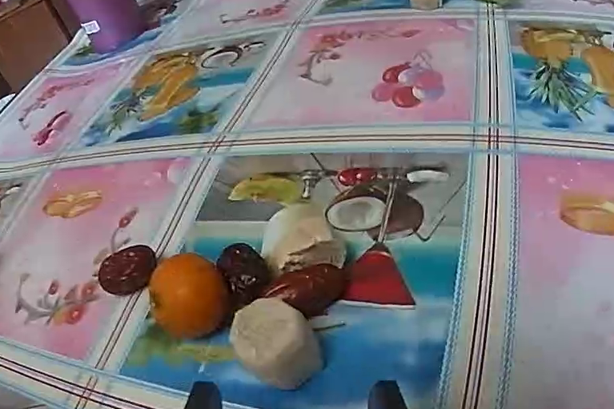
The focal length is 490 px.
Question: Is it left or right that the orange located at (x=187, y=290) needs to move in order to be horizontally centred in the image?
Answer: Right.

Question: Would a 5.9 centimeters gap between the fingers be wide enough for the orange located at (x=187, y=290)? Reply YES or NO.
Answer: YES.

